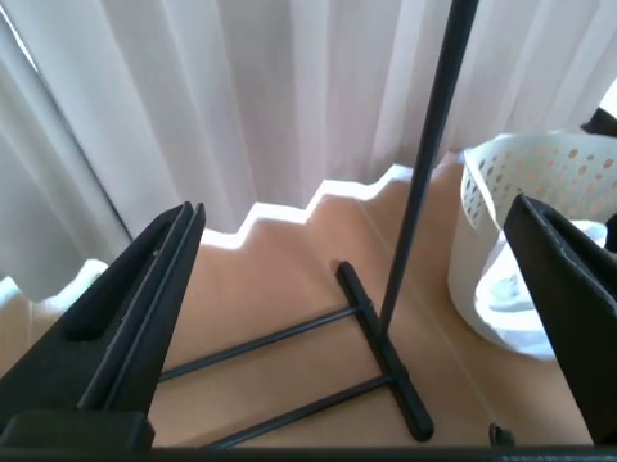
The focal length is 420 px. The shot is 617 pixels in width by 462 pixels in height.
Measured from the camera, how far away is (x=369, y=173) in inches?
44.56

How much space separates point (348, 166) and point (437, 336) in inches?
19.06

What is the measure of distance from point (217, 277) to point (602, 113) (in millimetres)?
1263

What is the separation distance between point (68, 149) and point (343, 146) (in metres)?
0.61

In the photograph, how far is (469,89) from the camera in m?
1.04

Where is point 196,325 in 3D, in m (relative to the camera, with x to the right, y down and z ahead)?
(-0.249, 0.208, 0.945)

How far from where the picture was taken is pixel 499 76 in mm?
1044

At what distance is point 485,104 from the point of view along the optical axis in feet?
3.62

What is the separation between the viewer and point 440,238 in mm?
1087

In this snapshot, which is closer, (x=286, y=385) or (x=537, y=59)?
(x=286, y=385)

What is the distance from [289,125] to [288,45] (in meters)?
0.18

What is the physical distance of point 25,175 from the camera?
2.581ft

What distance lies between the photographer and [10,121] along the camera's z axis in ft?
2.28

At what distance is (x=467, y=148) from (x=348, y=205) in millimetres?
398

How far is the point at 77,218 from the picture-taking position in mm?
869

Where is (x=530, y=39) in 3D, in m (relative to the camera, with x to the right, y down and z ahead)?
(0.524, -0.455, 0.980)

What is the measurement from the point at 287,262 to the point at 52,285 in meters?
0.53

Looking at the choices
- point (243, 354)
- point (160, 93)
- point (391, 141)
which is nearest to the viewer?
point (160, 93)

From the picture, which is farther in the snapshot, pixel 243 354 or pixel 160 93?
pixel 243 354

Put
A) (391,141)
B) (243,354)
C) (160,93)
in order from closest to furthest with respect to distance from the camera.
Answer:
(160,93) → (243,354) → (391,141)

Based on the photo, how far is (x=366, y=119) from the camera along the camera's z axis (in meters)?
0.99

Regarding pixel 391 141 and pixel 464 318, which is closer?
pixel 464 318

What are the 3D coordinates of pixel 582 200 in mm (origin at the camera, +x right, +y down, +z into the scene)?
(607, -67, 915)
